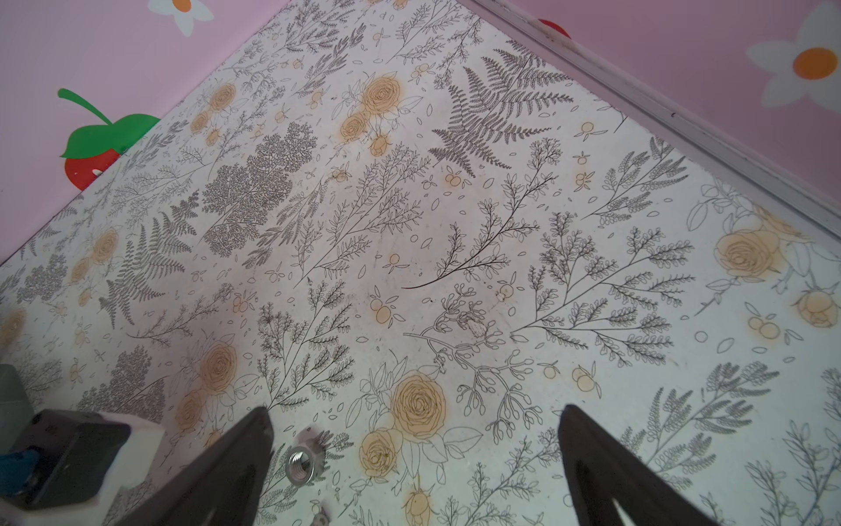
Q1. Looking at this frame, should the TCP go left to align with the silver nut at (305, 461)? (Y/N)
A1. Y

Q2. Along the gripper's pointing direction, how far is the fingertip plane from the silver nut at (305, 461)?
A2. 6.7 centimetres

